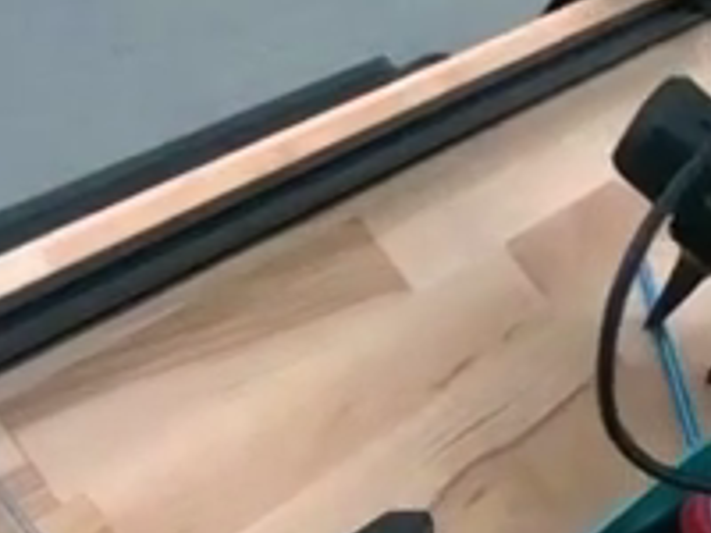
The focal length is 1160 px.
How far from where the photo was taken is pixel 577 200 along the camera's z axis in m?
0.57

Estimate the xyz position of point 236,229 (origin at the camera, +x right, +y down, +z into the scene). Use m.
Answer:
(-0.046, -0.014, 0.490)

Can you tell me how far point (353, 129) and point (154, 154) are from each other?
0.92m

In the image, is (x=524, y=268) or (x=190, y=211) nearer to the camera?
(x=190, y=211)

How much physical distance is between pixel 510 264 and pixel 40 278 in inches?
8.03

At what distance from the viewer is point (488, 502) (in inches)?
18.67

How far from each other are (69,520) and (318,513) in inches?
3.53

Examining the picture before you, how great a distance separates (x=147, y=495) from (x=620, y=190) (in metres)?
0.28

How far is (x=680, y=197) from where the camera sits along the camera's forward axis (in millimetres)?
451

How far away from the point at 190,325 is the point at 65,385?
0.173 feet

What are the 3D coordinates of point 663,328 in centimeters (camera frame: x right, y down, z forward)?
(14.9, 3.0, 54.1)

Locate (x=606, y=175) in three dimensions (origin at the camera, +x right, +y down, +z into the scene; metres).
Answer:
(0.128, -0.046, 0.580)

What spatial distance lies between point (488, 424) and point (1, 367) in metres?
0.19

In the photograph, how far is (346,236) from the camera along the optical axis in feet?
1.70

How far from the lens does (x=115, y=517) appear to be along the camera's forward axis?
43.2 centimetres

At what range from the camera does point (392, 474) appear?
0.47m

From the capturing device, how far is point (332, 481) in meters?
0.46

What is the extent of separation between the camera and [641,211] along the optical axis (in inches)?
22.62

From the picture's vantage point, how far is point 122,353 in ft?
1.52
